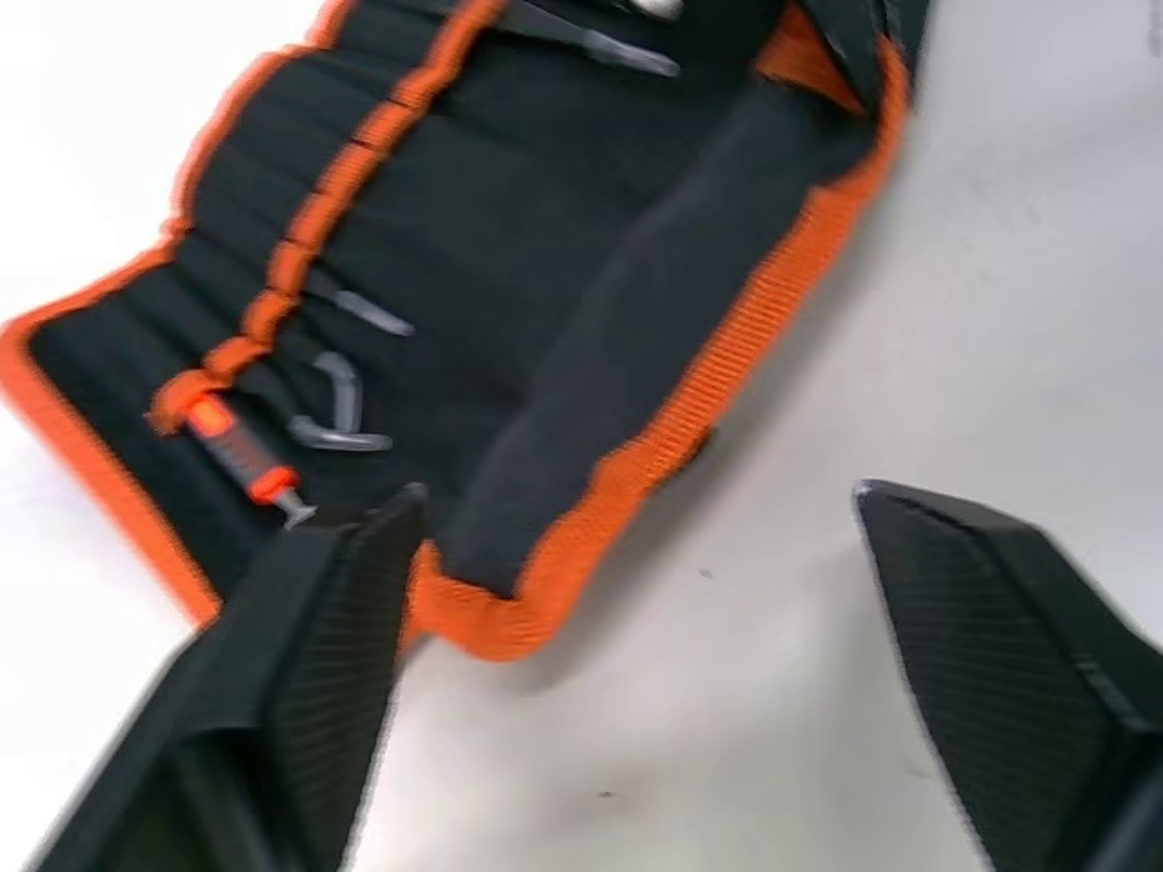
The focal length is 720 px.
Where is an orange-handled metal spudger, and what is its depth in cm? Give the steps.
Position in the image: (264, 476)
Edges: (233, 479), (265, 446)
Apparent span = √((265 − 233)² + (479 − 446)²) = 46 px
True span ≈ 1.0 cm
Depth = focal length × true span ÷ apparent span = 720 × 1.0 ÷ 46 = 15.7 cm
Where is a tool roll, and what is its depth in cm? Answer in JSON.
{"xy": [486, 246], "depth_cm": 17.3}
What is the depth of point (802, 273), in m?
0.131
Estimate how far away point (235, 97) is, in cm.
22.0
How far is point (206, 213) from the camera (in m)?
0.211
